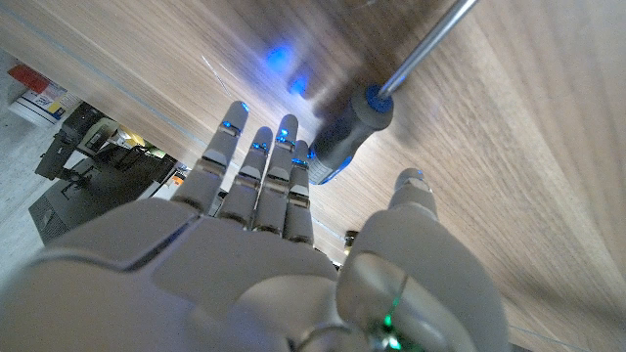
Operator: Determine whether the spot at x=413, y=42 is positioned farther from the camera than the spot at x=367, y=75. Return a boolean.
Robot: false
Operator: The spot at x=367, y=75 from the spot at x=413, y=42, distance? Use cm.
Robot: 2.6 centimeters
